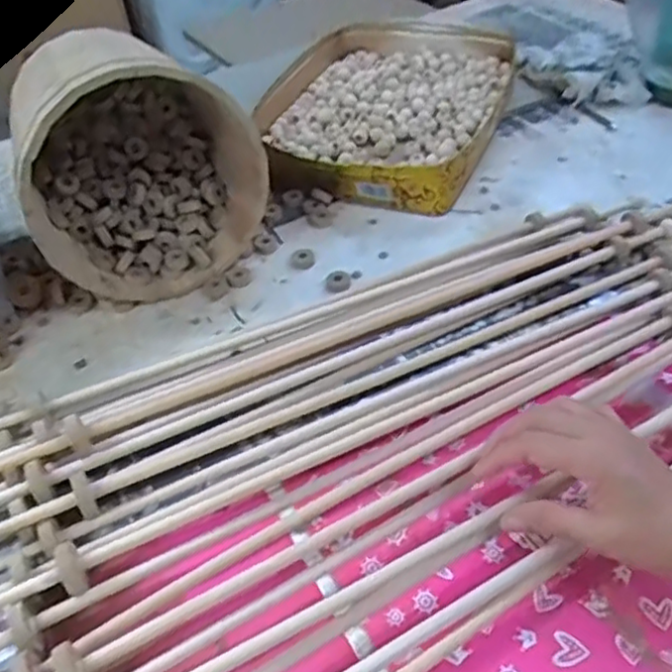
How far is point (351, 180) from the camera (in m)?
0.880
